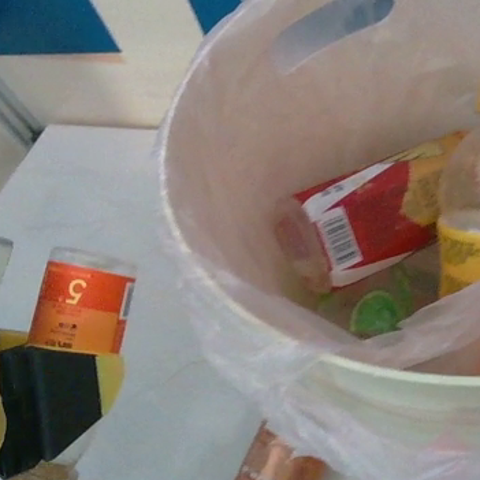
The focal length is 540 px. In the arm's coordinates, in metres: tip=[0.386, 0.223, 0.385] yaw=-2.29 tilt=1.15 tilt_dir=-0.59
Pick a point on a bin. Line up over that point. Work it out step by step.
Bin: pixel (220, 131)
Going straight down, the gripper lands: below the image
Gap right in the image ≈ -0.057 m
Gap up in the image ≈ 0.192 m
Image right, in the arm's axes = (cos(yaw), sin(yaw)) = (cos(-2.29), sin(-2.29)) = (-0.659, -0.752)
Image up, in the arm's axes = (-sin(yaw), cos(yaw)) = (0.752, -0.659)
Move = gap right × image right + gap up × image up = -0.057 × (-0.659, -0.752) + 0.192 × (0.752, -0.659) = (0.182, -0.084) m
Target = tip + move = (0.386, 0.223) + (0.182, -0.084) = (0.568, 0.139) m
Distance to move = √(0.182² + (-0.084)²) = 0.200 m
Lined up before moving (within 0.02 m)? 0.200 ≥ 0.02, so no
